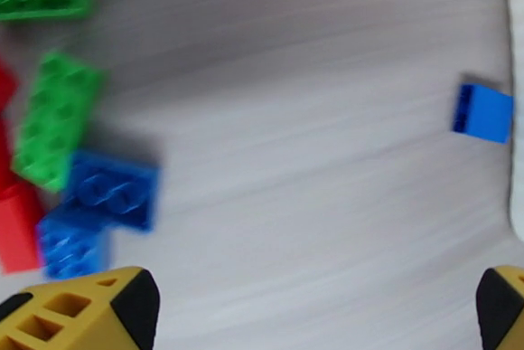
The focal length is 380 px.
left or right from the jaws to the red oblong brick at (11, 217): Left
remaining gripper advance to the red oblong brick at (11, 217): 1.6 inches
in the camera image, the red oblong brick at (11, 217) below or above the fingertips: Above
